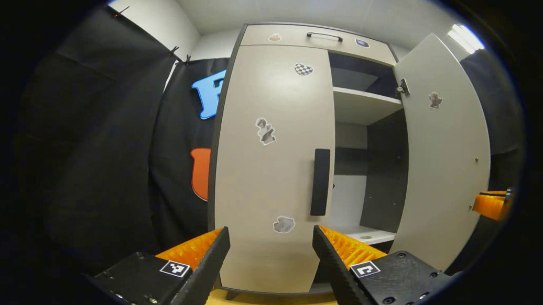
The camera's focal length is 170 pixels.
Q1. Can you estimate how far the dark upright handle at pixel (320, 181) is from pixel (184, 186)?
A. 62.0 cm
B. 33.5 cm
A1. A.

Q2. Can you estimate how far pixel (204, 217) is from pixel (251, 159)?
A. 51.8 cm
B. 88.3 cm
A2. A.

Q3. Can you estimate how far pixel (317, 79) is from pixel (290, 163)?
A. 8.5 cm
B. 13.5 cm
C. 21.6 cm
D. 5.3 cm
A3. C.

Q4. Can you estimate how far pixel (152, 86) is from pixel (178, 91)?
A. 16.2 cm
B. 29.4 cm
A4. A.

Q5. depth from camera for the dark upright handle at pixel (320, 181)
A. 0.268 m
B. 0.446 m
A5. A.

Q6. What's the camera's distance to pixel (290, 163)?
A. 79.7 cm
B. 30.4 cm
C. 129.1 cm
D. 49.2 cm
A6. B.

